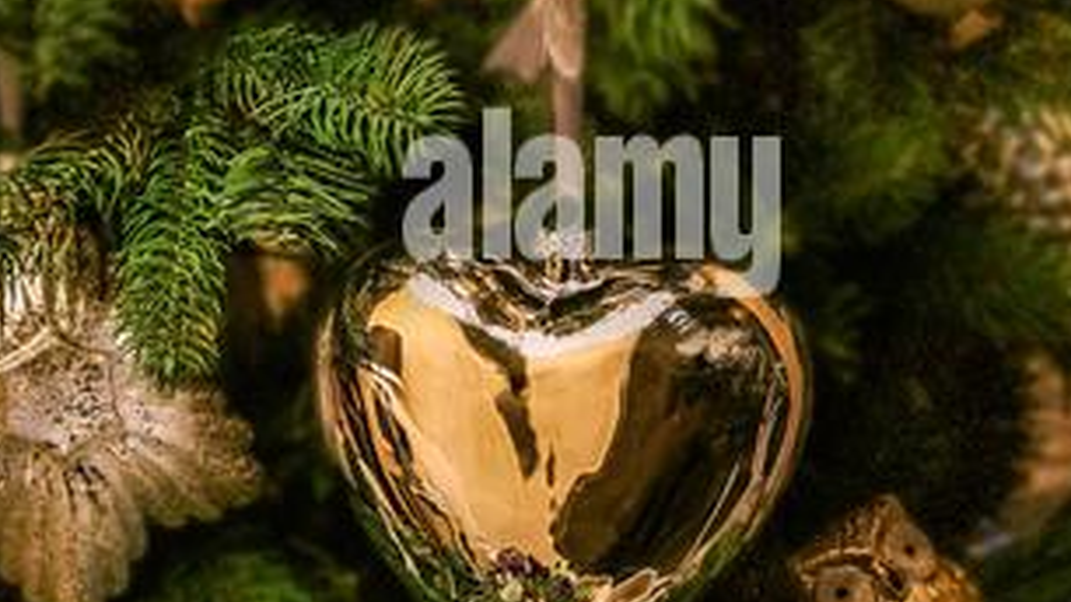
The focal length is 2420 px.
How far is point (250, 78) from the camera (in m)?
0.481
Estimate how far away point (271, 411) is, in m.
0.592
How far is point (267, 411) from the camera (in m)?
0.591
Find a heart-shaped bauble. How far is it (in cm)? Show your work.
Position in the image: (561, 446)
Opposite edges: (327, 432), (796, 456)
Apparent span = sqrt((796 - 327)^2 + (456 - 432)^2) = 470 px
True span: about 9.8 cm
Depth = focal length * true span / apparent span = 2420 * 9.8 / 470 = 50.5 cm
